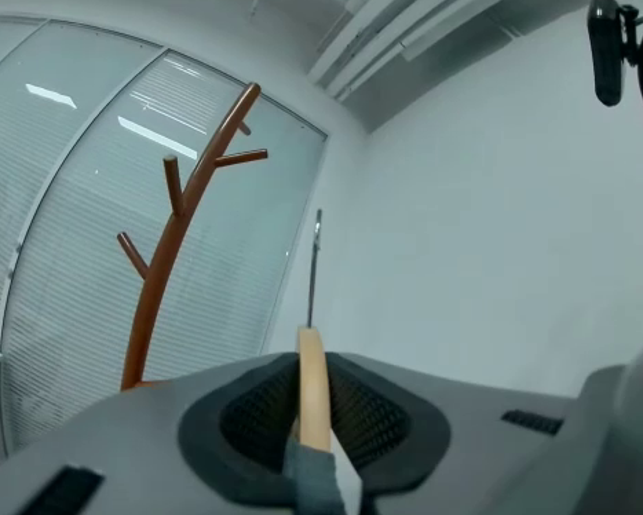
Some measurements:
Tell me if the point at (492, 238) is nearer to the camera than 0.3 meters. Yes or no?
No
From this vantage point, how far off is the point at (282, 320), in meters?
0.871 meters
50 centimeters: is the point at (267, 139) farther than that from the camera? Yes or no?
Yes
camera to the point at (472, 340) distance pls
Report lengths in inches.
17.0 inches
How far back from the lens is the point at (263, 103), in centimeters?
88.8 centimeters
